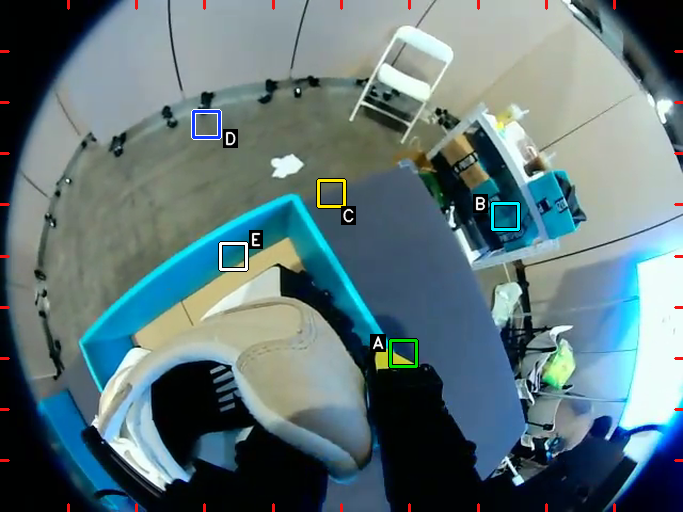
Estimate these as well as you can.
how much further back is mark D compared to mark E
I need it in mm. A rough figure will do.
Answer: 799
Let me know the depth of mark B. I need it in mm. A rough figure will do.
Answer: 1025
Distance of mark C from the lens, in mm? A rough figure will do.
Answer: 401
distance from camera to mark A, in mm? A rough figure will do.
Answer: 382
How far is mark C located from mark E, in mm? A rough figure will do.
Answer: 212
